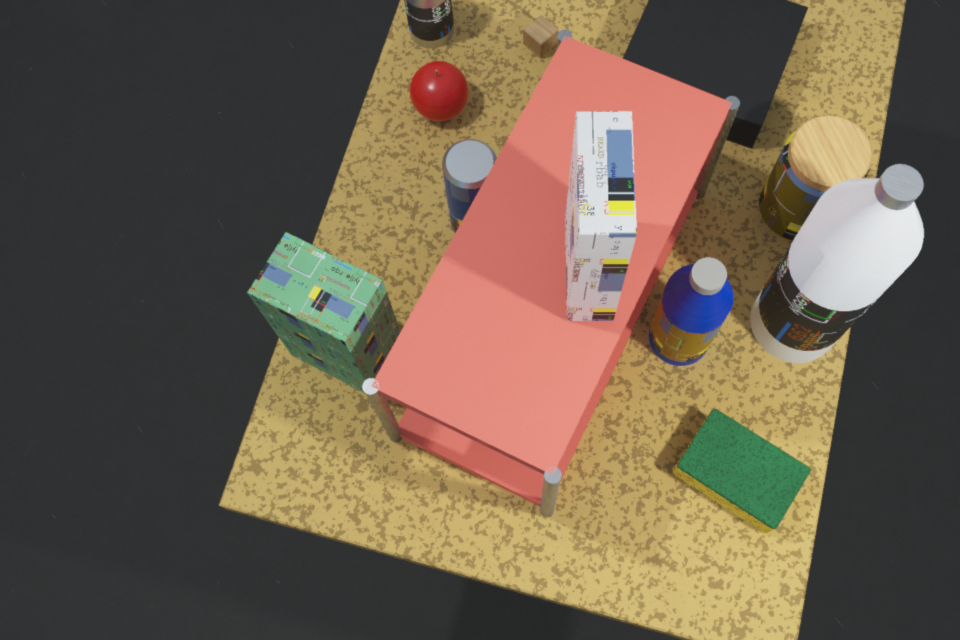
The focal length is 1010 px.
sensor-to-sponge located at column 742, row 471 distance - 37.4 inches
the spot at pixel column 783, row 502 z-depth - 37.0 inches
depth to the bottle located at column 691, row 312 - 35.5 inches
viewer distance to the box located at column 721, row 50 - 42.8 inches
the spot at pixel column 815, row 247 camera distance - 32.3 inches
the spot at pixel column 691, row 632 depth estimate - 37.0 inches
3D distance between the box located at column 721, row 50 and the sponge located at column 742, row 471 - 17.8 inches
